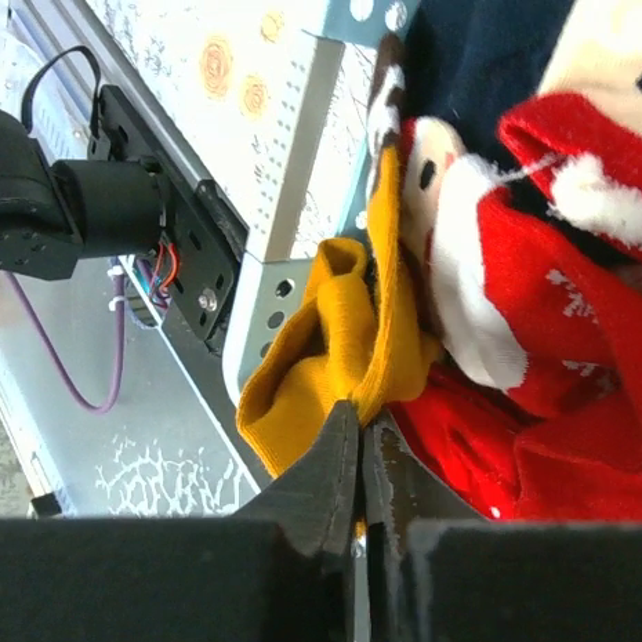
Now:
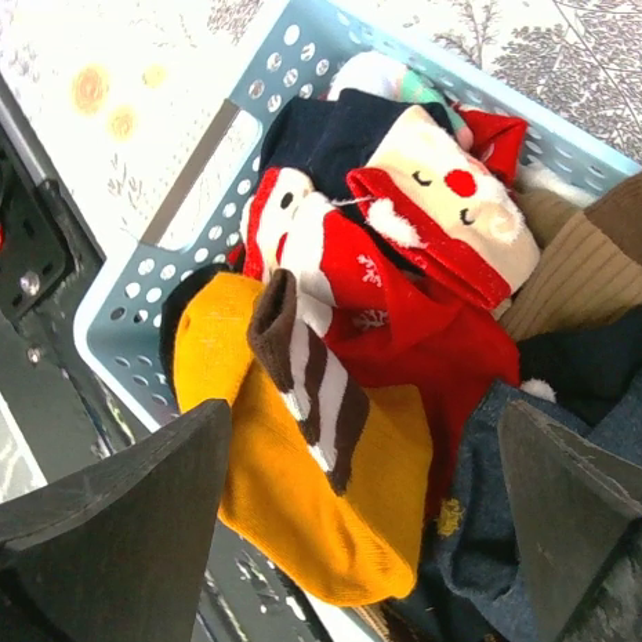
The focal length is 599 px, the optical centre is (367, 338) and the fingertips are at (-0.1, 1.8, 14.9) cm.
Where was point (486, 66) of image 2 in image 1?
out of view
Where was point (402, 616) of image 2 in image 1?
out of view
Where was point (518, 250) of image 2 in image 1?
out of view
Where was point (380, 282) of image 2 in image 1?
[597, 318]
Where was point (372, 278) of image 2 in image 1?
[581, 309]
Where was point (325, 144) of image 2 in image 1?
[470, 62]
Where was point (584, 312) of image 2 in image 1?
out of view
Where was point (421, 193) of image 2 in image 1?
out of view
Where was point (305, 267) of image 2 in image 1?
[466, 289]
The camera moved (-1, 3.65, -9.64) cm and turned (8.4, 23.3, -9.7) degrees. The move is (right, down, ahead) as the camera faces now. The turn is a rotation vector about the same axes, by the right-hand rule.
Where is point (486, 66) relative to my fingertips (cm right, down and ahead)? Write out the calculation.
Match in image 1: out of view, so can't triangulate
Estimated depth ≈ 31.6 cm
Right of the camera = (x - centre x) · depth / focal length = (486 - 367) · 31.6 / 599 = 6.3 cm
Down from the camera = (y - centre y) · depth / focal length = (66 - 338) · 31.6 / 599 = -14.3 cm
From the fingertips = (right, down, depth) - fingertips = (6.3, -14.3, 31.6) - (-0.1, 1.8, 14.9) = (6.4, -16.1, 16.7) cm
Between the fingers? no
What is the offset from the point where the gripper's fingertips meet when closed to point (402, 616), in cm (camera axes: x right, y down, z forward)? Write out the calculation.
Match in image 1: out of view, so can't triangulate
Estimated depth ≈ 24.6 cm
Right of the camera = (x - centre x) · depth / focal length = (402 - 367) · 24.6 / 599 = 1.4 cm
Down from the camera = (y - centre y) · depth / focal length = (616 - 338) · 24.6 / 599 = 11.4 cm
From the fingertips = (right, down, depth) - fingertips = (1.4, 11.4, 24.6) - (-0.1, 1.8, 14.9) = (1.5, 9.6, 9.7) cm
Between the fingers? no
